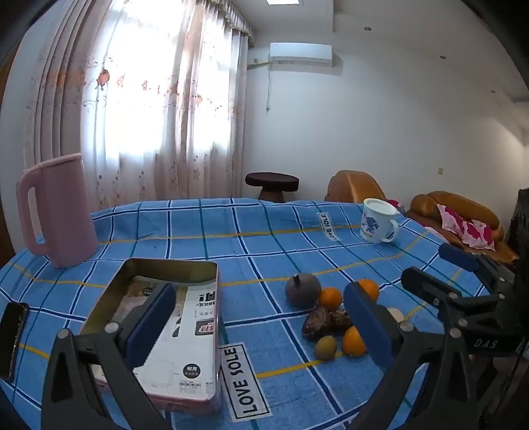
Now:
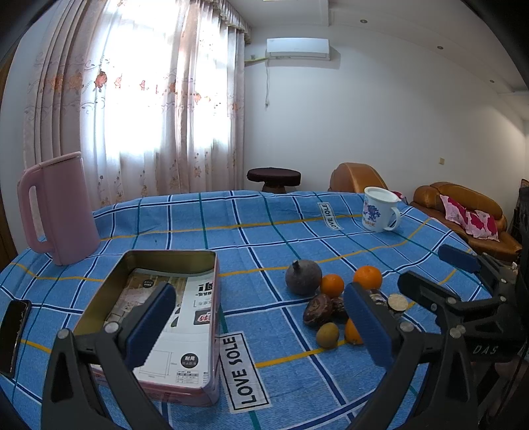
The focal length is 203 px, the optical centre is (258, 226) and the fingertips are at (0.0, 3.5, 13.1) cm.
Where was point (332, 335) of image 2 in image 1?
[330, 347]
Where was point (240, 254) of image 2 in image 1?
[240, 264]
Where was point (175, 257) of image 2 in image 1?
[176, 266]
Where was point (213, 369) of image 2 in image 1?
[215, 379]
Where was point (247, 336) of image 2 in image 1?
[247, 348]
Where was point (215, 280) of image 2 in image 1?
[217, 291]
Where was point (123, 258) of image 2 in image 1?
[123, 265]
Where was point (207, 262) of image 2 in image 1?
[208, 272]
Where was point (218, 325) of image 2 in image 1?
[219, 335]
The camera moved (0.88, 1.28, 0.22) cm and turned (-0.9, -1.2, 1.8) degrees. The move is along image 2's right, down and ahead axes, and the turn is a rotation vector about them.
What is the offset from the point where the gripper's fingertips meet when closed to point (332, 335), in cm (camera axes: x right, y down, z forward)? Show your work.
Match in image 1: (330, 347)
Lens distortion: too large to triangulate
Depth ≈ 18.1 cm
Right of the camera ≈ 7.8 cm
Down from the camera ≈ 11.4 cm
From the fingertips = (right, down, depth) - fingertips = (7.8, 11.4, 18.1) - (0.0, 3.5, 13.1) = (7.8, 7.9, 5.0) cm
Between the fingers? no
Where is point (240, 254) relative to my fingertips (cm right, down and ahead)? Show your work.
Match in image 1: (240, 264)
Lens distortion: small
With the camera's turn undone = (240, 264) rotated by (0.9, 1.2, -1.8) degrees = (245, 261)
Shift in y = 261 - 254 = 7 px, too small to triangulate
Depth ≈ 35.6 cm
Right of the camera = (x - centre x) · depth / focal length = (240 - 258) · 35.6 / 203 = -3.2 cm
Down from the camera = (y - centre y) · depth / focal length = (254 - 226) · 35.6 / 203 = 4.9 cm
From the fingertips = (right, down, depth) - fingertips = (-3.2, 4.9, 35.6) - (0.0, 3.5, 13.1) = (-3.2, 1.4, 22.5) cm
Between the fingers? no
